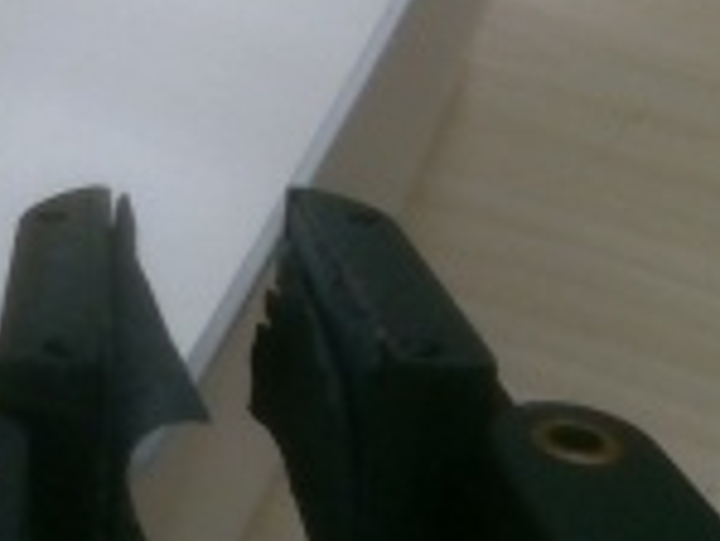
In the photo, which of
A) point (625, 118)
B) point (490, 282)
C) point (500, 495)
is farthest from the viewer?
point (625, 118)

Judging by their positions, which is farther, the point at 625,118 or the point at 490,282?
the point at 625,118

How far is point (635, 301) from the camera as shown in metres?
0.277

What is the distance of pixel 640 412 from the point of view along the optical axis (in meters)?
0.264

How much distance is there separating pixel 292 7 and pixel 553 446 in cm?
24.4

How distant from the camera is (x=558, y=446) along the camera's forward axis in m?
0.075

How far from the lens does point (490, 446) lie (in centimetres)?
7.5

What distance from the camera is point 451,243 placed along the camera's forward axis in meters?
0.279

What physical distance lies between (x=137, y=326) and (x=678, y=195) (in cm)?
22.9

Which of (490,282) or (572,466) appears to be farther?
(490,282)

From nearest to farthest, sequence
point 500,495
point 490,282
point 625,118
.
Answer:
point 500,495 < point 490,282 < point 625,118

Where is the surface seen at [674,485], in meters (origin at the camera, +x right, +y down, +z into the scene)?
(0.018, 0.013, 0.072)

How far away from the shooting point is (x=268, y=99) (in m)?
0.286

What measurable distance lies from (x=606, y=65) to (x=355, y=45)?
0.069 m

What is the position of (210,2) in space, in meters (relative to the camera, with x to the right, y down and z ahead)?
(-0.043, -0.077, 0.299)

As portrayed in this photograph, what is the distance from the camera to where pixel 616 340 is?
0.892 ft

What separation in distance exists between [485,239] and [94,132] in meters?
0.105

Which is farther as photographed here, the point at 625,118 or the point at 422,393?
the point at 625,118

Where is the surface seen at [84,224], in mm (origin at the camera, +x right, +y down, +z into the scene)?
(-25, -4, 93)

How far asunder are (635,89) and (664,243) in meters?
0.048

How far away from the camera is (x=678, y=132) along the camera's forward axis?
302 mm

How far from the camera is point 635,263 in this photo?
0.282m
